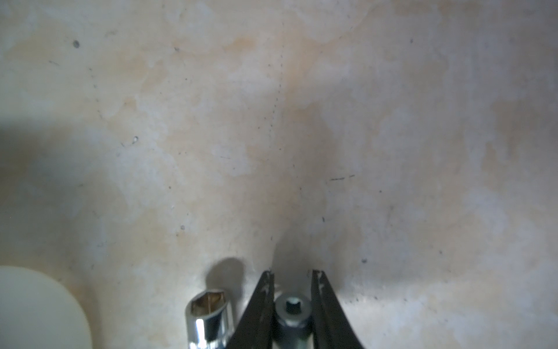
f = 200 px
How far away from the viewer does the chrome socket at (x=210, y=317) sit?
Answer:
8.5 cm
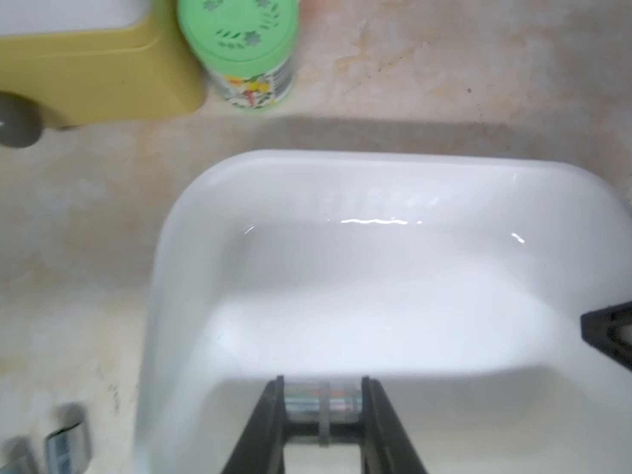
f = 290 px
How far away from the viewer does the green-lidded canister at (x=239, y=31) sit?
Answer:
16.5 cm
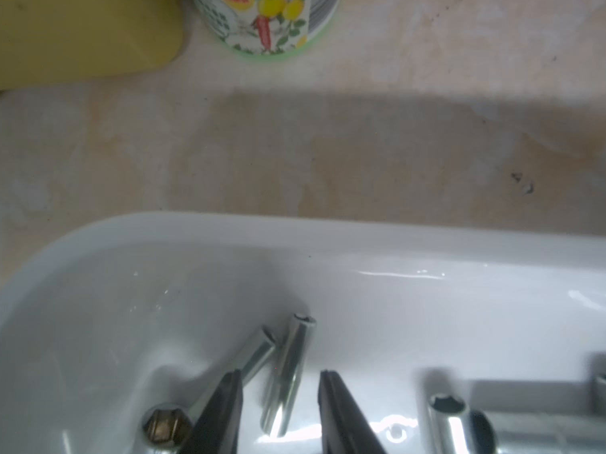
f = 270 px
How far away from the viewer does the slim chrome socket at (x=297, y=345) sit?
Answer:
11.0 cm
